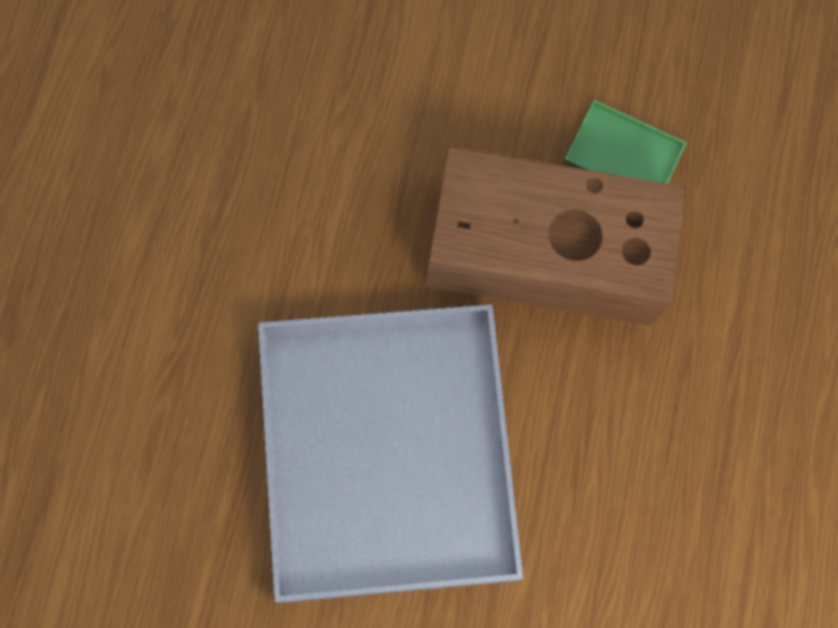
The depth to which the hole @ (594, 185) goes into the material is 0.7 cm.
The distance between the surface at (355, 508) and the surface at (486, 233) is 26.0 cm.
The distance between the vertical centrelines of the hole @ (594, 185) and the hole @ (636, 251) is 6.8 cm.
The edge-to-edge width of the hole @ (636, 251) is 2.5 cm.
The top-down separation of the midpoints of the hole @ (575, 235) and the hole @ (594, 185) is 4.9 cm.
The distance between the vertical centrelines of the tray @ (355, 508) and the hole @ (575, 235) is 23.7 cm.
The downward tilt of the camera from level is 75°.
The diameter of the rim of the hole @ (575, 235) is 4.6 cm.
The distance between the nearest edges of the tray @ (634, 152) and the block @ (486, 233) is 0.9 cm.
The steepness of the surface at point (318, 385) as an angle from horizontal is 0°.
